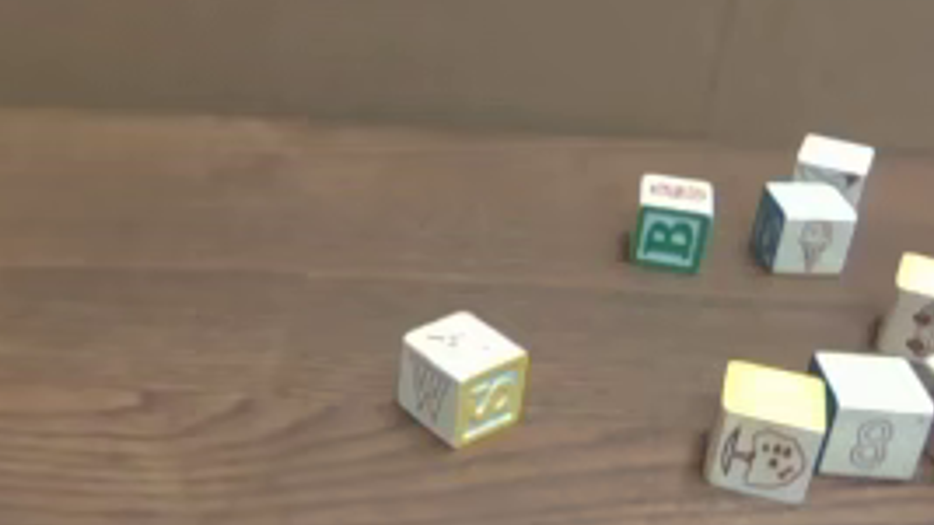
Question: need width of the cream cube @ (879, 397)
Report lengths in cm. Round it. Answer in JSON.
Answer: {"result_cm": 3}

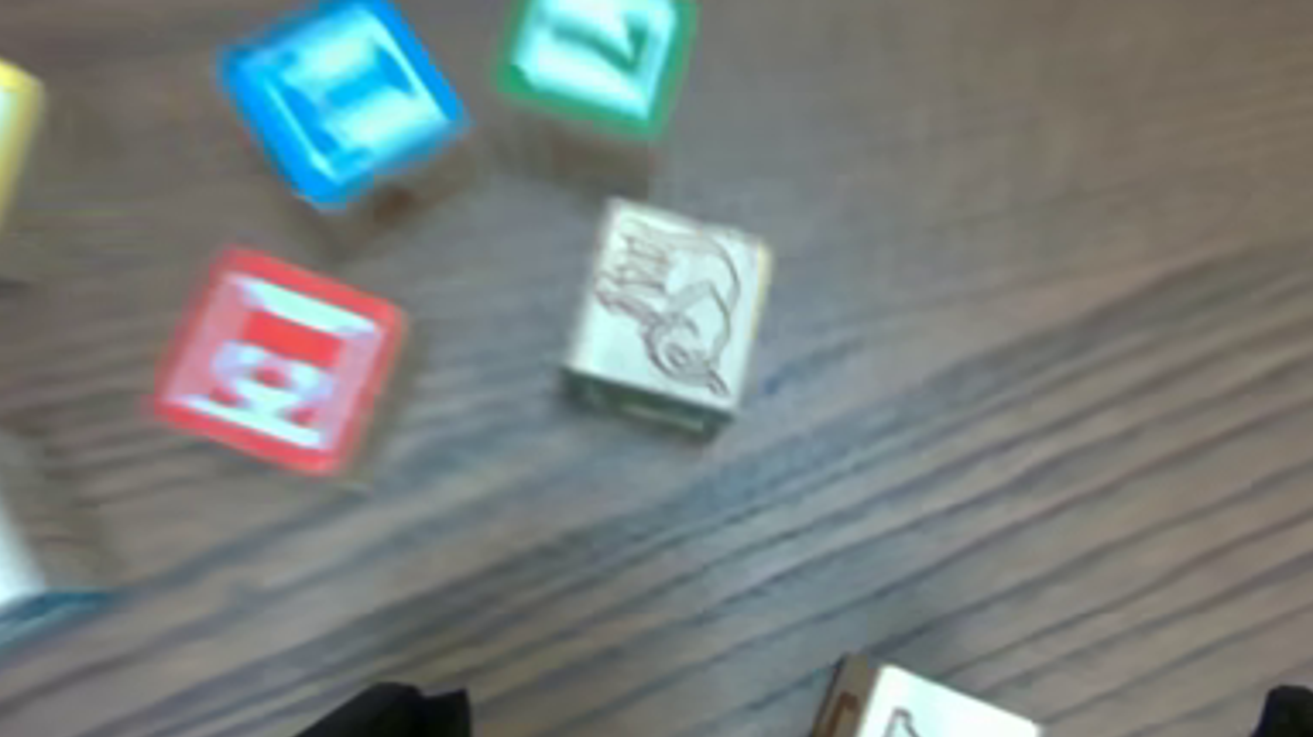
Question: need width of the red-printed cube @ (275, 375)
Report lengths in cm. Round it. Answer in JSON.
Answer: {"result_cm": 3}

